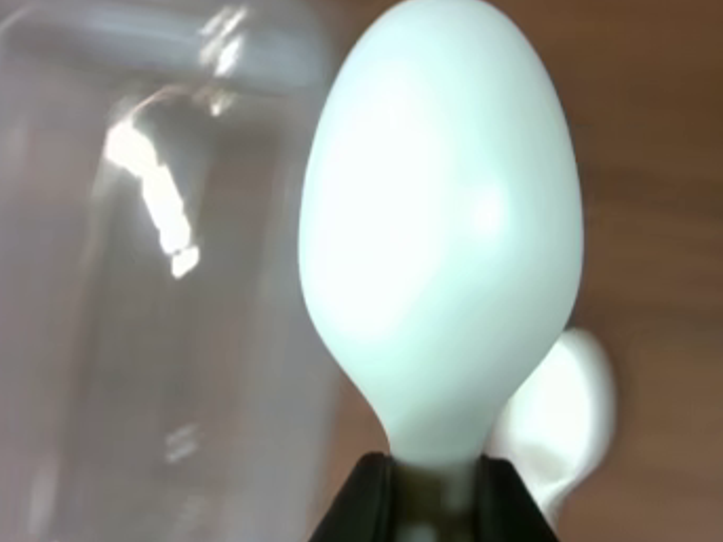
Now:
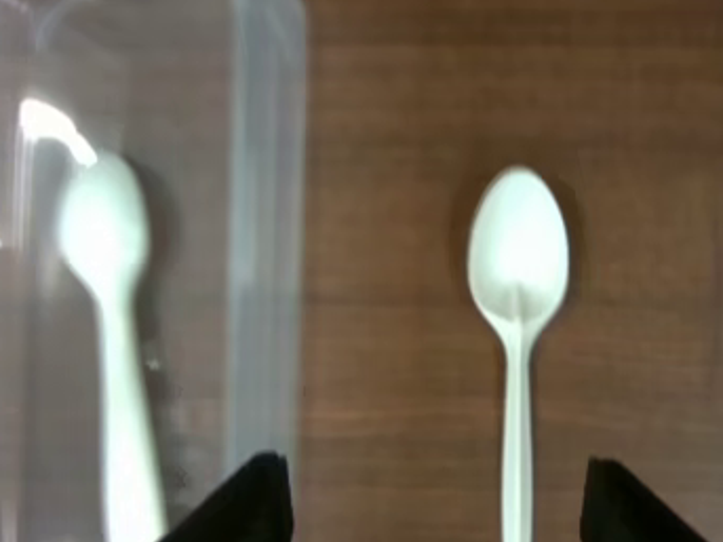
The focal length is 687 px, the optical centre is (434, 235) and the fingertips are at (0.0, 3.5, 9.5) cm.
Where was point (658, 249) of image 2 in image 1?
[700, 428]
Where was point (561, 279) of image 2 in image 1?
[584, 449]
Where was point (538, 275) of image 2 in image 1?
[568, 441]
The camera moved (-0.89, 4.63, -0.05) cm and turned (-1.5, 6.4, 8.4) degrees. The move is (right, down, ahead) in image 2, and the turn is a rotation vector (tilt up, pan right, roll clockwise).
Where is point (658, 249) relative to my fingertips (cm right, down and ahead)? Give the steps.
Same point in image 1: (700, 428)
Lens distortion: small
With the camera's turn undone = (700, 428) rotated by (1.5, -6.4, -8.4) degrees = (637, 368)
Disparity in y = 368 − 249 = 119 px
Pixels from centre = 368 − 235 = 133 px
Depth = (focal length × move down − pixels from centre × move ahead) / disparity = (687 × 4.63 − 133 × (-0.05)) / 119 = (3180.81 − (-6.65)) / 119 = 3187.46 / 119 = 26.8 cm
Right of the camera = (x − centre x) × depth / focal length = (658 − 434) × 26.8 / 687 = 8.7 cm
Down from the camera = (y − centre y) × depth / focal length = (249 − 235) × 26.8 / 687 = 0.5 cm
From the fingertips = (right, down, depth) − fingertips = (8.7, 0.5, 26.8) − (0.0, 3.5, 9.5) = (8.7, -3.0, 17.3) cm
If I closed now, would that point be between the fingertips? no
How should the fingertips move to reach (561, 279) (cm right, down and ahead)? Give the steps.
Same point in image 1: (584, 449)
Lens distortion: small
With the camera's turn undone = (584, 449) rotated by (1.5, -6.4, -8.4) degrees = (532, 407)
Disparity in y = 407 − 279 = 128 px
Pixels from centre = 407 − 235 = 172 px
Depth = (focal length × move down − pixels from centre × move ahead) / disparity = (687 × 4.63 − 172 × (-0.05)) / 128 = (3180.81 − (-8.6)) / 128 = 3189.41 / 128 = 24.9 cm
Right of the camera = (x − centre x) × depth / focal length = (561 − 434) × 24.9 / 687 = 4.6 cm
Down from the camera = (y − centre y) × depth / focal length = (279 − 235) × 24.9 / 687 = 1.6 cm
From the fingertips = (right, down, depth) − fingertips = (4.6, 1.6, 24.9) − (0.0, 3.5, 9.5) = (4.6, -1.9, 15.4) cm
If I closed now, would that point be between the fingertips? no
